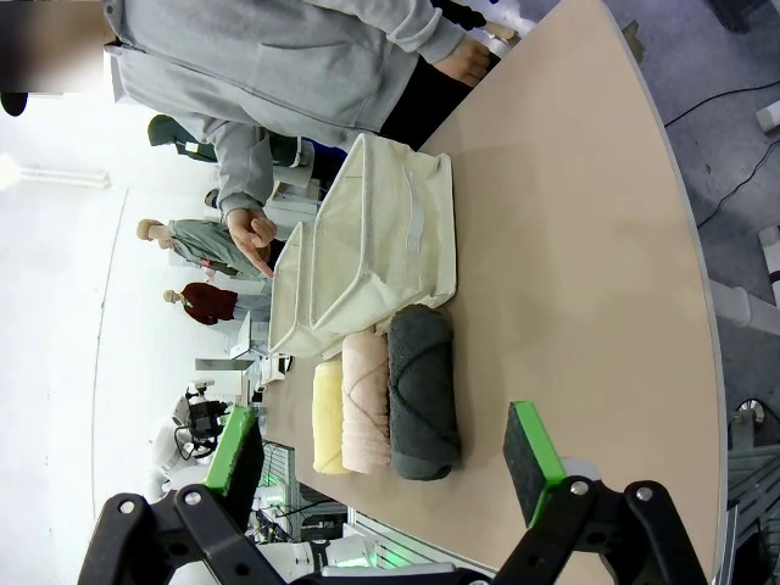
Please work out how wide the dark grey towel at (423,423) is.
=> Probably around 7.3 centimetres.
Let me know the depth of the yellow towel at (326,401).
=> Somewhere near 79.5 centimetres.
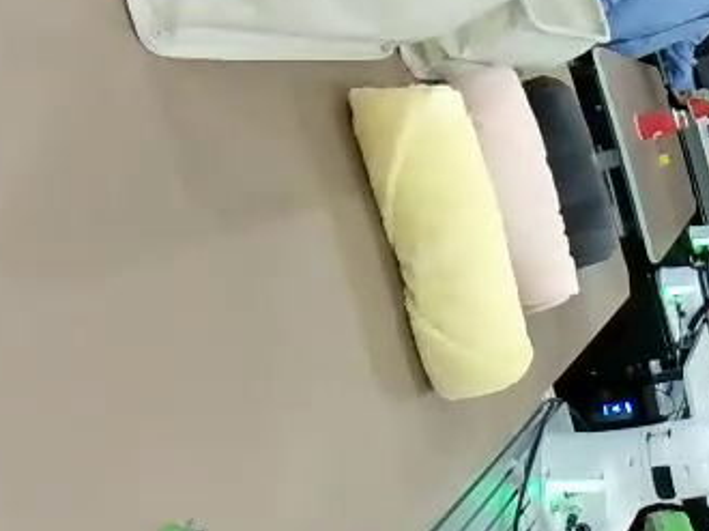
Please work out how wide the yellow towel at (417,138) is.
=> Probably around 7.4 centimetres.
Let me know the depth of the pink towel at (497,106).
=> Somewhere near 64.2 centimetres.
